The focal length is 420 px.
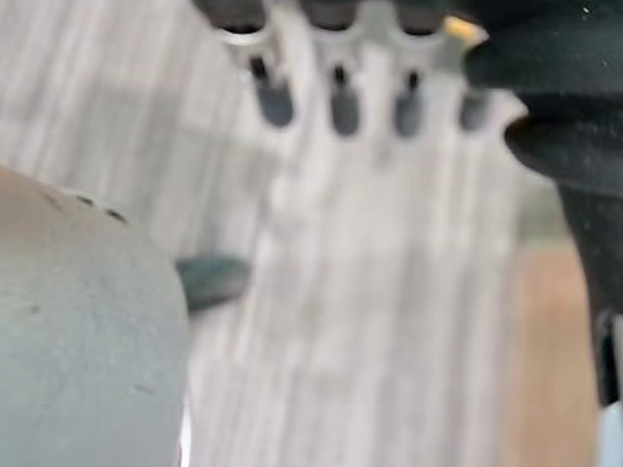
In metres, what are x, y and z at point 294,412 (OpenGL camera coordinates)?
(-0.021, -0.243, -0.598)

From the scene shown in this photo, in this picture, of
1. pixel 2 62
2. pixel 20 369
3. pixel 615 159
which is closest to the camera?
pixel 615 159

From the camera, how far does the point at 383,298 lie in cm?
64.1

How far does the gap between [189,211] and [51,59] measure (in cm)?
24.6

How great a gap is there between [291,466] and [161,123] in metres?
0.488

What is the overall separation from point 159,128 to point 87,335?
49.6cm

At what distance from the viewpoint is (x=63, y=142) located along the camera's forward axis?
55.2 cm

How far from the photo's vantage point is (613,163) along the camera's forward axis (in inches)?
2.28

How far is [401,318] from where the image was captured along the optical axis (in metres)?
0.646

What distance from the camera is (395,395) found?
0.636 m

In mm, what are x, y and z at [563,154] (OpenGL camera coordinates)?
(40, 13, -63)

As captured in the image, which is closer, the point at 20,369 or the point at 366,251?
the point at 20,369

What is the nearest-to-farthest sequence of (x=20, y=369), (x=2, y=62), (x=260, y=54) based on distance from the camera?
1. (x=20, y=369)
2. (x=260, y=54)
3. (x=2, y=62)

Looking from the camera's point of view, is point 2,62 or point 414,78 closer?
point 414,78

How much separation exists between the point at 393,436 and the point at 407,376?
3.41 inches

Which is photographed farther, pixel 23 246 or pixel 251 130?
pixel 251 130

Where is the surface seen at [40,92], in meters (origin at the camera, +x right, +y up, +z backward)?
(-0.327, 0.173, -0.549)

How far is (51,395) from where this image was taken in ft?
0.387

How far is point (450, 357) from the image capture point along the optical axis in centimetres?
66.3

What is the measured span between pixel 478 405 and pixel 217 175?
0.533 meters

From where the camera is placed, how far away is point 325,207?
626 mm

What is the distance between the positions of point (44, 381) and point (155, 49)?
560 mm

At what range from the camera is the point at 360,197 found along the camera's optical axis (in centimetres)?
64.0
